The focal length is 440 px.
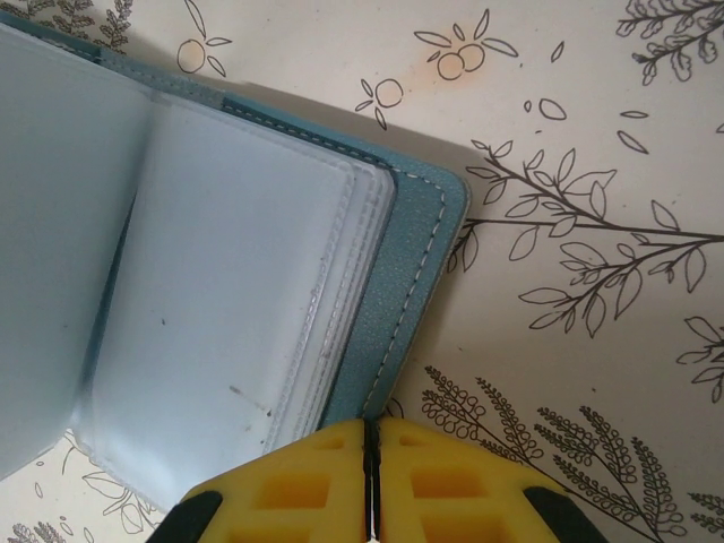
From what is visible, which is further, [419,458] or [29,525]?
[29,525]

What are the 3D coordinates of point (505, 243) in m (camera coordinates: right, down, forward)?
(0.026, -0.005, 0.082)

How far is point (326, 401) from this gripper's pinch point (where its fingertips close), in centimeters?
1.5

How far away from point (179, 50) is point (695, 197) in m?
0.11

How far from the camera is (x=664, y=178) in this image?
0.234 ft

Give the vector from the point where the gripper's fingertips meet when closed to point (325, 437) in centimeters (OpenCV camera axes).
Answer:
(-0.9, -0.5, -1.3)

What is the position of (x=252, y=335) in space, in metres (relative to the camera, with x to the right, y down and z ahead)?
(-0.023, 0.013, 0.090)

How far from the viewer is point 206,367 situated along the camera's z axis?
0.312 ft

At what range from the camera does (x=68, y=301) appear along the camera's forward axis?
0.10 metres

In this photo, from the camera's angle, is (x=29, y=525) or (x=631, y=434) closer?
(x=631, y=434)

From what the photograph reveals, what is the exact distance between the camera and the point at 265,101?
9.8 centimetres

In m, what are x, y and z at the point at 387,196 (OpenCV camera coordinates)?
(0.004, -0.013, 0.079)

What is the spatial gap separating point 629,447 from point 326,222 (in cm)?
6.7

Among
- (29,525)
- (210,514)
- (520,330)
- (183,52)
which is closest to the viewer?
(210,514)

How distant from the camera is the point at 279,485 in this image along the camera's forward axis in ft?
0.23

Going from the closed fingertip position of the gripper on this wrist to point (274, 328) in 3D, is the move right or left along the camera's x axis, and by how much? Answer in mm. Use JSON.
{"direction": "left", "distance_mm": 19}

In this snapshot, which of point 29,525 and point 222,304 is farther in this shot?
point 29,525

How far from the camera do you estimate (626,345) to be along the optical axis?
76 millimetres

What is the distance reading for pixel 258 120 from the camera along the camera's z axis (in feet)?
0.30

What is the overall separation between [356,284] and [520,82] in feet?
0.15

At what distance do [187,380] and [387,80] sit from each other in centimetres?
7.7

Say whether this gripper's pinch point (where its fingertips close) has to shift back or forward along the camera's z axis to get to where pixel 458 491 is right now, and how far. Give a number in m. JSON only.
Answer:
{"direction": "back", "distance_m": 0.021}

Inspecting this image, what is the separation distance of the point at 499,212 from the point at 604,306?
0.080 feet

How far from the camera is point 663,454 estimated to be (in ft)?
0.24

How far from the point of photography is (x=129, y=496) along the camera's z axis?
5.00 inches

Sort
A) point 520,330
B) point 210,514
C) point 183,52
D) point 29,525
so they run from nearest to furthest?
1. point 210,514
2. point 520,330
3. point 183,52
4. point 29,525

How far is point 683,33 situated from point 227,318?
0.10m
